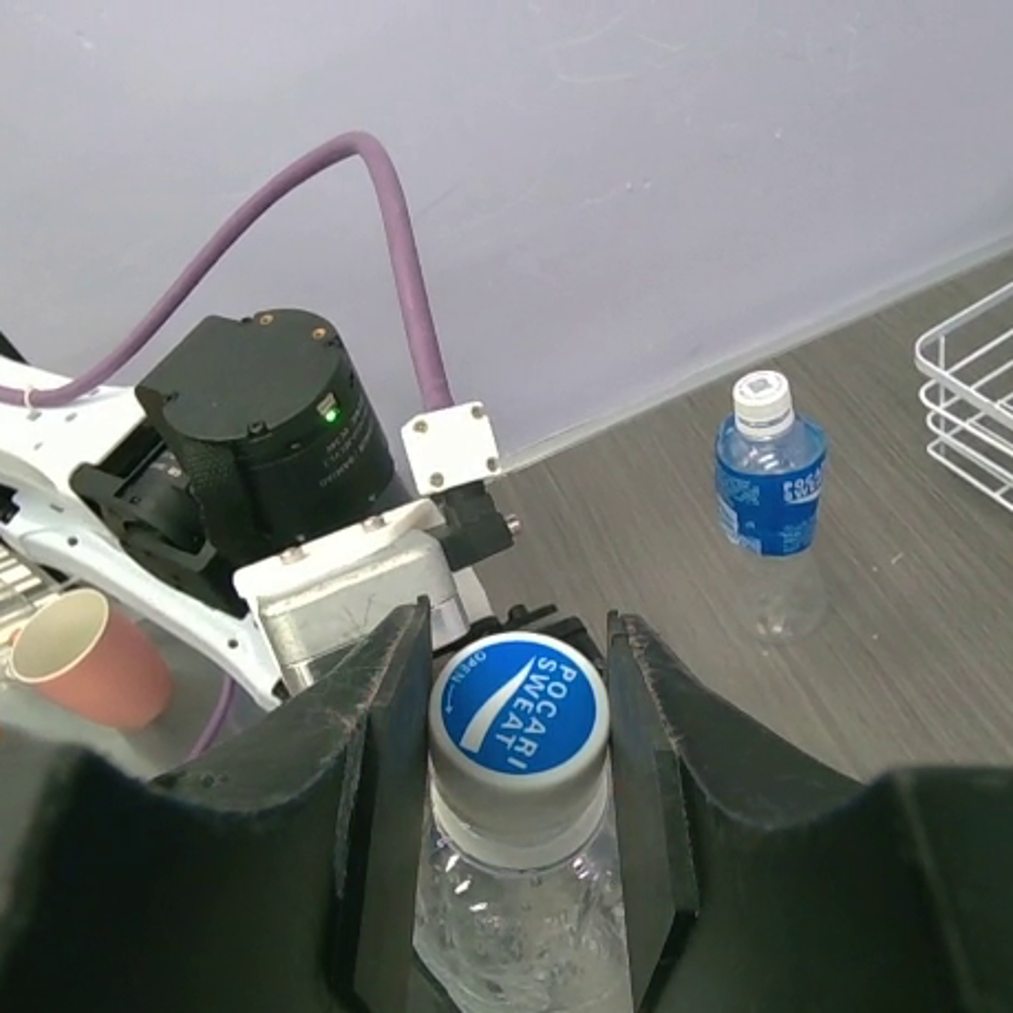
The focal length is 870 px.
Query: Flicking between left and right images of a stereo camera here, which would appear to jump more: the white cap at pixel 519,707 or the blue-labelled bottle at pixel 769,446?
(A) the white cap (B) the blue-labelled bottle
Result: (A) the white cap
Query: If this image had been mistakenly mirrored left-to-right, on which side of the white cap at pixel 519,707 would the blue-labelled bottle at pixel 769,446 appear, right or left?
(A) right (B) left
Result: (B) left
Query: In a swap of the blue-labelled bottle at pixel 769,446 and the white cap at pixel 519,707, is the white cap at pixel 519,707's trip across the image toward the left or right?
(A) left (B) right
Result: (B) right
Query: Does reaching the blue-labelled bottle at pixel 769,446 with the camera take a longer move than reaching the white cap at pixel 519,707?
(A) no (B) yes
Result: (B) yes
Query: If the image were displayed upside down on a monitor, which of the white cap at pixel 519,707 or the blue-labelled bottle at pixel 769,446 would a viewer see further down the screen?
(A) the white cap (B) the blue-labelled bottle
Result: (B) the blue-labelled bottle
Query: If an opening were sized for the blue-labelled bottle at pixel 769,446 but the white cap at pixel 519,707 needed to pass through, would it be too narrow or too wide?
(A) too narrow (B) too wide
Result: (B) too wide
